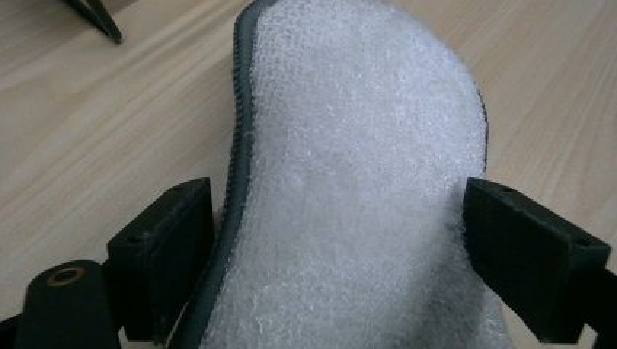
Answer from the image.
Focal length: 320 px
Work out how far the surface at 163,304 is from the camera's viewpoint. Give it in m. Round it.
It's about 0.07 metres away.

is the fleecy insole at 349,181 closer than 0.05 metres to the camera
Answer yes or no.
no

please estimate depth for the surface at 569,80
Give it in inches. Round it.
It's about 6 inches away.

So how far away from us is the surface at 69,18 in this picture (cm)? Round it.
It's about 13 centimetres away.

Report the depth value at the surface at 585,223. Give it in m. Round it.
The depth is 0.12 metres.

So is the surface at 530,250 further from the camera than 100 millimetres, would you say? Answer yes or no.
no

